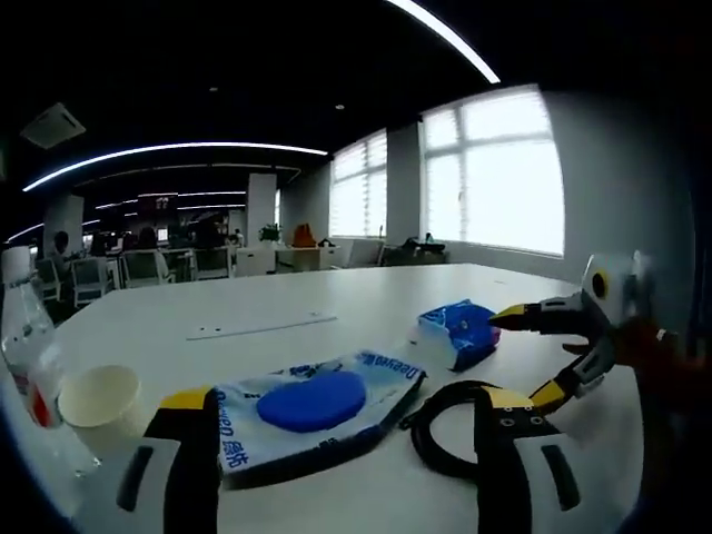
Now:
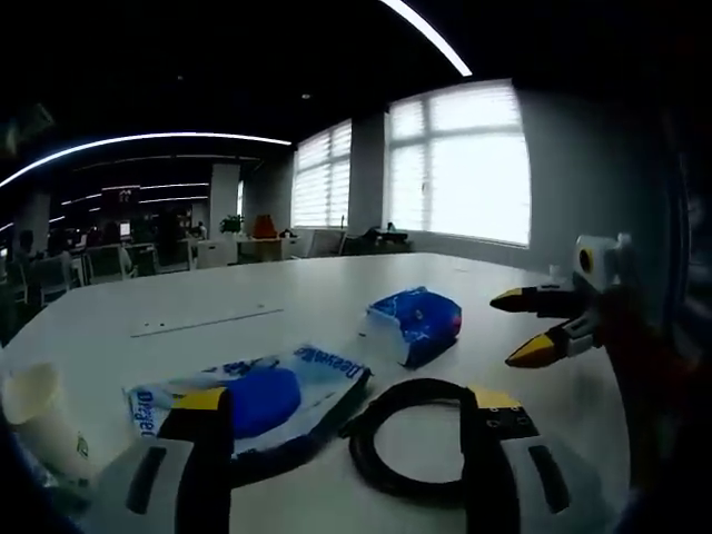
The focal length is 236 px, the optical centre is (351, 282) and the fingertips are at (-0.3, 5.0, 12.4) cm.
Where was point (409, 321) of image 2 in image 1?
[457, 331]
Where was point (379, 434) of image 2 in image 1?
[433, 426]
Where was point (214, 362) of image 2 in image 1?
[279, 365]
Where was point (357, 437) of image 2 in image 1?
[417, 428]
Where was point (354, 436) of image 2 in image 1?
[414, 427]
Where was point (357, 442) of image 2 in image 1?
[417, 432]
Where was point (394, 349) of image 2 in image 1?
[443, 355]
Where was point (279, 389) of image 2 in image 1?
[347, 388]
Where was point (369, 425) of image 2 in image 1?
[424, 419]
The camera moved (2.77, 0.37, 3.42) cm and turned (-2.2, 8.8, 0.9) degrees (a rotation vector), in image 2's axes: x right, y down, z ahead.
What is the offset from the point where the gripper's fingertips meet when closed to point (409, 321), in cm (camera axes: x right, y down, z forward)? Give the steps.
Match in image 1: (457, 331)
Lens distortion: small
Corrected for the turn = (457, 331) rotated by (2.2, -8.8, -0.9) degrees = (416, 318)
Parallax in x = 416 - 409 = 7 px, too small to triangulate
Estimated depth ≈ 28.6 cm
Right of the camera ≈ 7.3 cm
Down from the camera ≈ 4.9 cm
From the fingertips = (right, down, depth) - fingertips = (7.3, 4.9, 28.6) - (-0.3, 5.0, 12.4) = (7.6, -0.1, 16.2) cm
Between the fingers? no
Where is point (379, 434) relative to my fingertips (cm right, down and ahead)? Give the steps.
Match in image 1: (433, 426)
Lens distortion: too large to triangulate
Estimated depth ≈ 16.2 cm
Right of the camera ≈ 2.3 cm
Down from the camera ≈ 12.3 cm
From the fingertips = (right, down, depth) - fingertips = (2.3, 12.3, 16.2) - (-0.3, 5.0, 12.4) = (2.6, 7.3, 3.8) cm
Between the fingers? no
